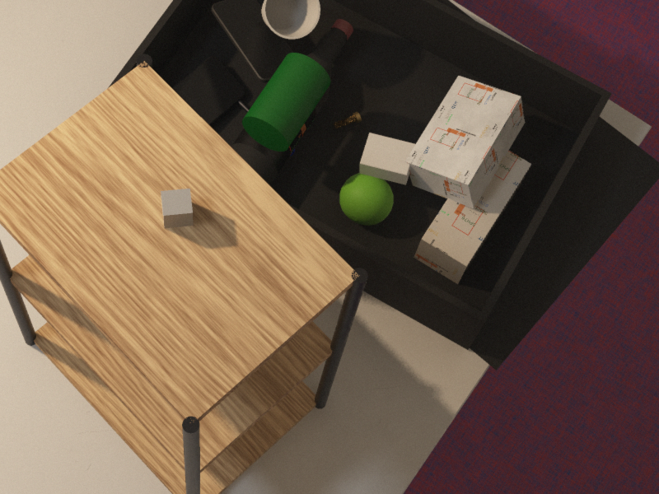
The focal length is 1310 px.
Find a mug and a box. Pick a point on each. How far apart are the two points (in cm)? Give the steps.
Mug: at (287, 102), depth: about 173.5 cm
Box: at (465, 141), depth: about 179.7 cm
Gap across the image: about 24.7 cm
Depth gap = 179.7 - 173.5 = 6.2 cm
Distance = sqrt(gap across the image^2 + depth gap^2) = sqrt(24.7^2 + 6.2^2) = 25.5 cm
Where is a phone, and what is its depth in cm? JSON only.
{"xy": [252, 36], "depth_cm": 187.2}
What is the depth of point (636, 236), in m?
2.799
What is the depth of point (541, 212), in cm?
177.9
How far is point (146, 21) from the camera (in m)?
1.975
